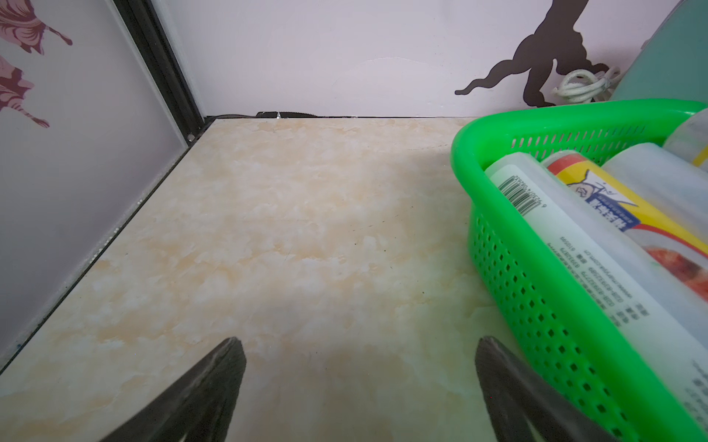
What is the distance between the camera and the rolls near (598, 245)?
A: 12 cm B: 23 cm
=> A
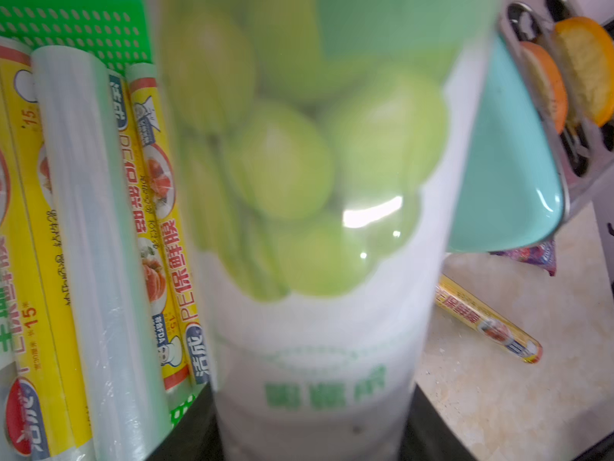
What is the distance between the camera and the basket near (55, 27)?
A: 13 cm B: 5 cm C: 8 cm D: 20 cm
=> D
